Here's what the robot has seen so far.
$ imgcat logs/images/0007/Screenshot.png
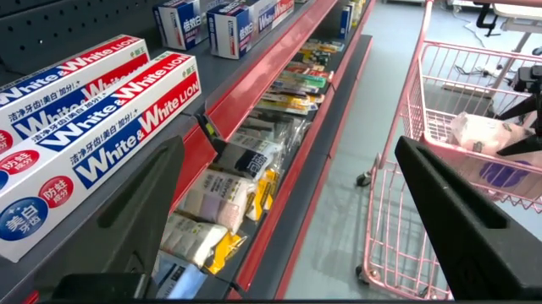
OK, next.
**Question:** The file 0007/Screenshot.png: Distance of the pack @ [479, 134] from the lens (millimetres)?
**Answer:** 546 mm

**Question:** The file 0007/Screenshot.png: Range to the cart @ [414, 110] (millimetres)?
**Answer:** 739 mm

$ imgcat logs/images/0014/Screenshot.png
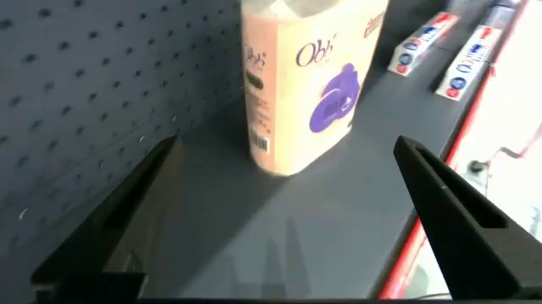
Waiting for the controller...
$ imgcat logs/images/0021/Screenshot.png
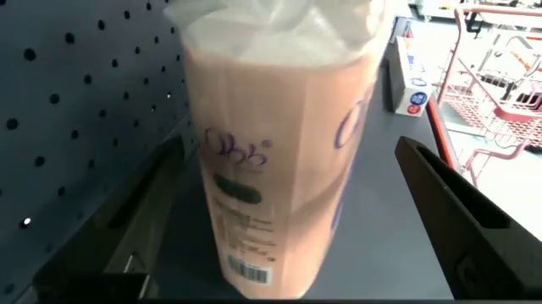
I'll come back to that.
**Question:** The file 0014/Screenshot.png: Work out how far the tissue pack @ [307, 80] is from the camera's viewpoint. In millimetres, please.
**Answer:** 244 mm

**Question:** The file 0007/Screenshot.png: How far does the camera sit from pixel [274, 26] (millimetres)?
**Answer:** 454 mm

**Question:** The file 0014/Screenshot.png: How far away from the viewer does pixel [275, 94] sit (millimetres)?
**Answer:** 251 mm

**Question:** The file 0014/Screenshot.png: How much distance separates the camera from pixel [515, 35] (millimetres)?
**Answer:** 593 mm

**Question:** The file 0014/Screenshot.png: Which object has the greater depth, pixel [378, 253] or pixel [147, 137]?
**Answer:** pixel [147, 137]

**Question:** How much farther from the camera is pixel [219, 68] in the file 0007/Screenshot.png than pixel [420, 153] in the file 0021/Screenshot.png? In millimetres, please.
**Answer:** 249 mm

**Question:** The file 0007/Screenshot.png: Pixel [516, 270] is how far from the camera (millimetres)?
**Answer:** 66 mm

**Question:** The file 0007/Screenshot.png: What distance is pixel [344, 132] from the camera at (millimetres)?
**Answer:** 1664 mm

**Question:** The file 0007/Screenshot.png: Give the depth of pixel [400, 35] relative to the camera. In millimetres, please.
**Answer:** 2732 mm

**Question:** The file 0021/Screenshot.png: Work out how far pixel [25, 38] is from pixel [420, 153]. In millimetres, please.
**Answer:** 189 mm

